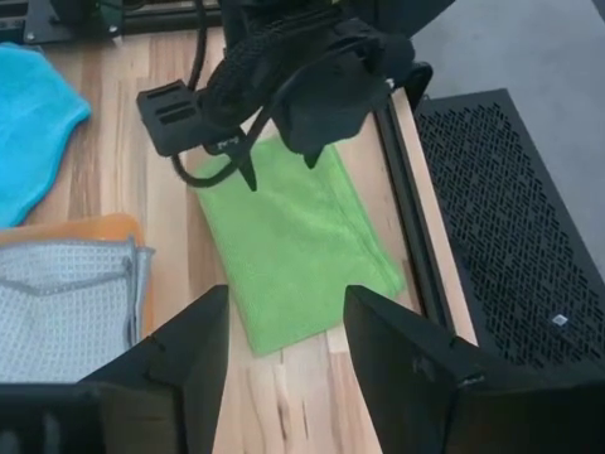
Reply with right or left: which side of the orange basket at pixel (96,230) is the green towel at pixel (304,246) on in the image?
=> Right.
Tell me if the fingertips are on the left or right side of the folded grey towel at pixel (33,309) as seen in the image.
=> Right.
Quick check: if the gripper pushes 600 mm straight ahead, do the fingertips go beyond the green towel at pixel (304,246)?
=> Yes.
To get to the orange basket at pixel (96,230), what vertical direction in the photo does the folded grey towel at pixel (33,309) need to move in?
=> Up.
